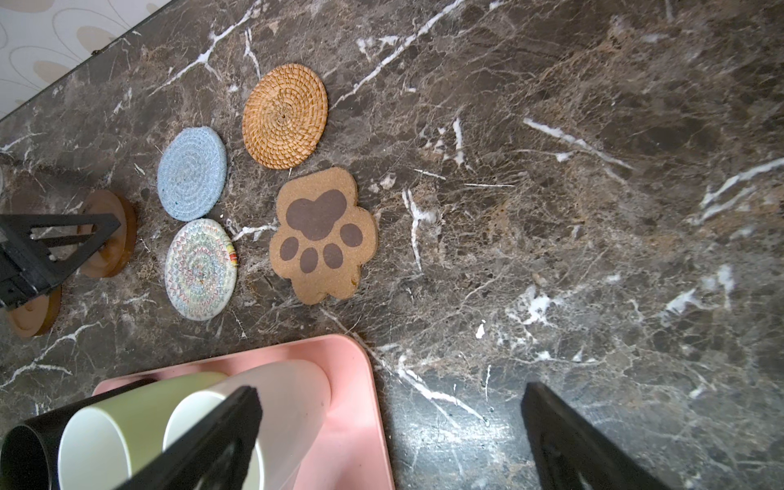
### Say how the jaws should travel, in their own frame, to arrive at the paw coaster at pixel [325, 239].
Left: 6.6 cm, down: 2.8 cm, forward: 17.8 cm

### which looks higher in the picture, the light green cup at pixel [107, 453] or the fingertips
The fingertips

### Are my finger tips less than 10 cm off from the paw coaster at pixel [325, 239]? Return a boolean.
False

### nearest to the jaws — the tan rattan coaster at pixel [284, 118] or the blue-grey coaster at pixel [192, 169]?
tan rattan coaster

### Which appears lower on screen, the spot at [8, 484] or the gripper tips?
The spot at [8, 484]

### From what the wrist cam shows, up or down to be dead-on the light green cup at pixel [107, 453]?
down

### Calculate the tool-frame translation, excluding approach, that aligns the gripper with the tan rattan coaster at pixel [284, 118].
Left: 11.6 cm, up: 6.9 cm

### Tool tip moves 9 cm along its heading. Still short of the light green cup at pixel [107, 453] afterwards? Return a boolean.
False

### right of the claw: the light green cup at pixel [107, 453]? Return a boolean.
False

